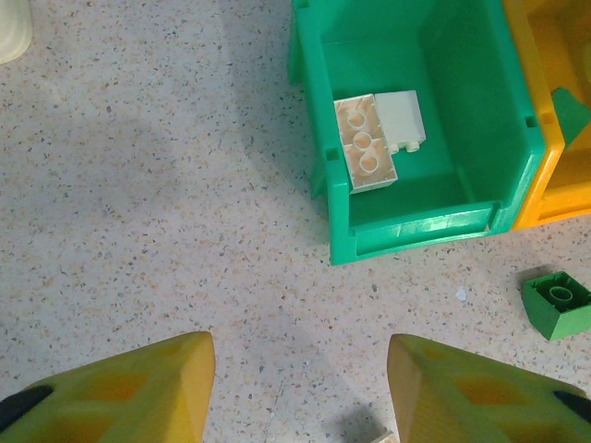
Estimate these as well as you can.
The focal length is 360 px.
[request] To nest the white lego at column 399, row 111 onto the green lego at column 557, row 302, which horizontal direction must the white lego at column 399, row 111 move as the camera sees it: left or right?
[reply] right
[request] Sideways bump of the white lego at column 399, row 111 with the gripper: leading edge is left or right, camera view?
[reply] right
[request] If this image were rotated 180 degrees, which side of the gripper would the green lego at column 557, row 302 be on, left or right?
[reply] left
